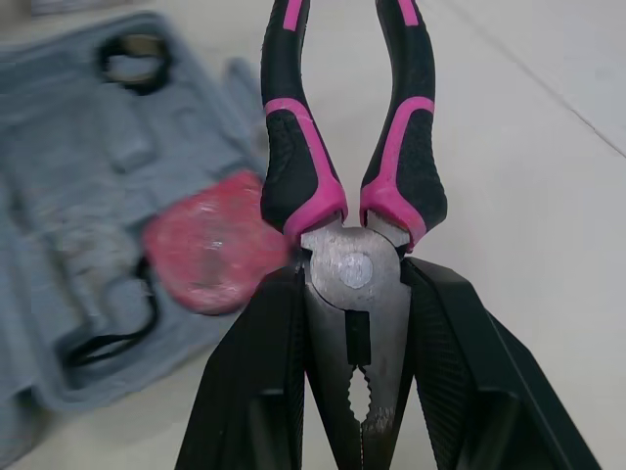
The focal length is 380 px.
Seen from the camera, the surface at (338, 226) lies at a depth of 3.4 in.
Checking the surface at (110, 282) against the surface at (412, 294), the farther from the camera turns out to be the surface at (110, 282).
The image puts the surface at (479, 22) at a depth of 10.6 in.
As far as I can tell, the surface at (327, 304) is 3.2 in from the camera.
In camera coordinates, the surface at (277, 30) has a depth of 3.9 in.
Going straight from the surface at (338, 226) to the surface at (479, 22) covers 10.3 in.
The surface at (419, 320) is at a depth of 3.0 in.
